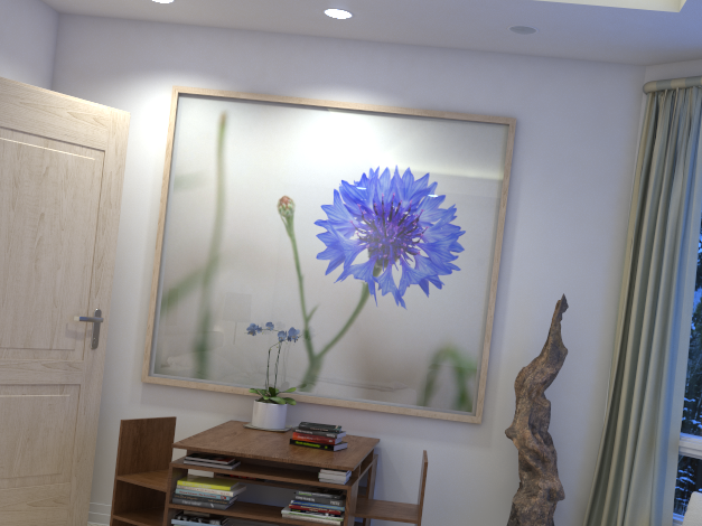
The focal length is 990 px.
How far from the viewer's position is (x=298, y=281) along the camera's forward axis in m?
4.84

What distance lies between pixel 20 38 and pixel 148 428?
6.20 feet

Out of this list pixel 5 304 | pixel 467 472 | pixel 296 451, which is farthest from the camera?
pixel 467 472

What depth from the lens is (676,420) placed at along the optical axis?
429cm

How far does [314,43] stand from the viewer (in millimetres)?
4903

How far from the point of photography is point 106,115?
4.76 m

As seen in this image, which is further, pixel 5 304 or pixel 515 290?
pixel 515 290

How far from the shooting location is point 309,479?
3911 mm

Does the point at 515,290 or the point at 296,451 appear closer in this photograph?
the point at 296,451

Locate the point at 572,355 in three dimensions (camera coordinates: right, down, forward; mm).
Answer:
(1053, 438, 4647)

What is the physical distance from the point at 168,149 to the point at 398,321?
141 centimetres

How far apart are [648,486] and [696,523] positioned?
978 mm

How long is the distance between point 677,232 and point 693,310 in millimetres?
369

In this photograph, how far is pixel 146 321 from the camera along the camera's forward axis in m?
4.96

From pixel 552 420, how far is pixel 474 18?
1874 millimetres

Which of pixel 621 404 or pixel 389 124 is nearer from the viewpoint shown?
pixel 621 404

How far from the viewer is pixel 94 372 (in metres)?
4.78

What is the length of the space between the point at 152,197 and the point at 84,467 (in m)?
1.35

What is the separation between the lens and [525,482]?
14.6ft

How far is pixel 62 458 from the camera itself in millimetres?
4664

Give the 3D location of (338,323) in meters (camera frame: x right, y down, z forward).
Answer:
(-0.06, 0.30, 4.81)

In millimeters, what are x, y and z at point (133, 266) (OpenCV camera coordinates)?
(-1072, 23, 4980)

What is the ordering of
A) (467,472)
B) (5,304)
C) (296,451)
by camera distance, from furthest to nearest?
(467,472) > (5,304) > (296,451)
